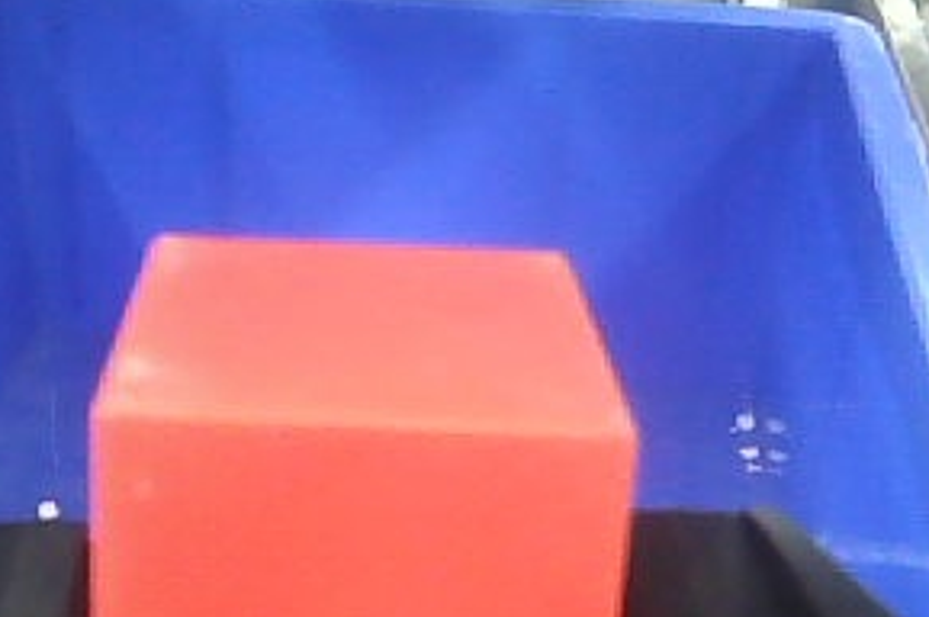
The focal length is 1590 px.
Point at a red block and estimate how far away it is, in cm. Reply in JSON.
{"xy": [368, 448], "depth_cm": 10.1}
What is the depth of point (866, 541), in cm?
45.5
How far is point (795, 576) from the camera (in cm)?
10.2
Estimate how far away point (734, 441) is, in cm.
63.5
